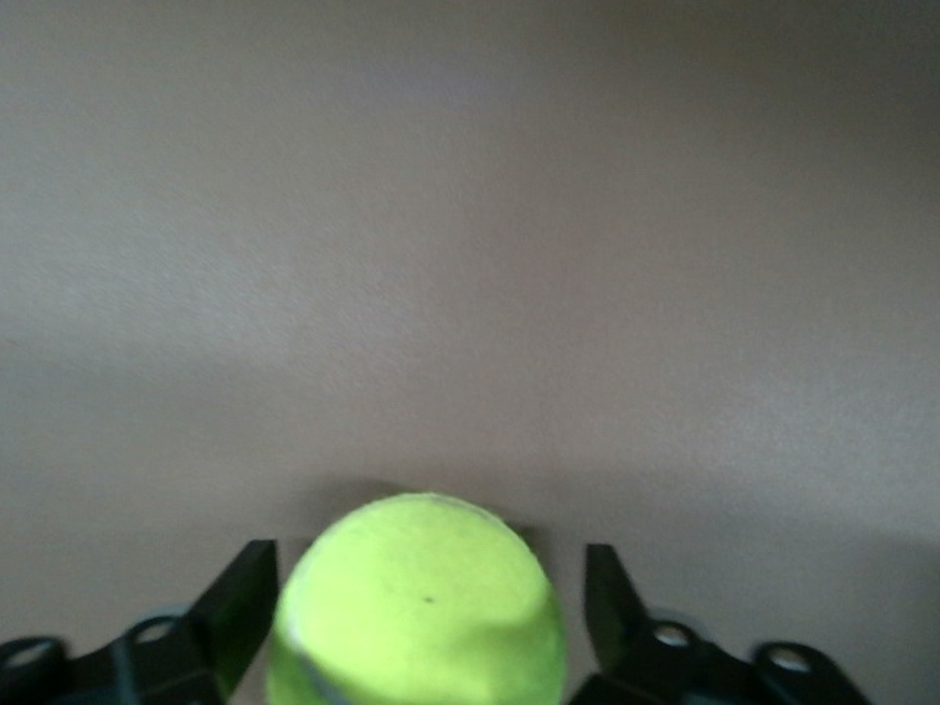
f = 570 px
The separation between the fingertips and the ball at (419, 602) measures 43 millimetres.
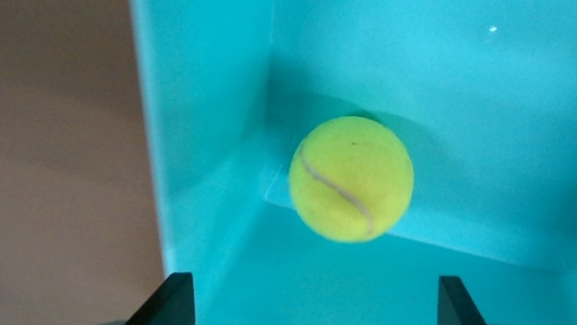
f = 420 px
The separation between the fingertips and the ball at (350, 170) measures 50 millimetres.
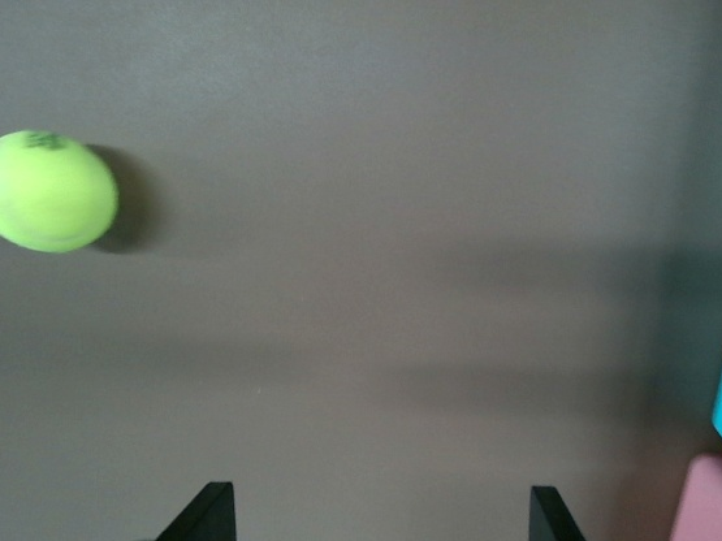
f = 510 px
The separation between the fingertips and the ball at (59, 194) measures 250 millimetres.
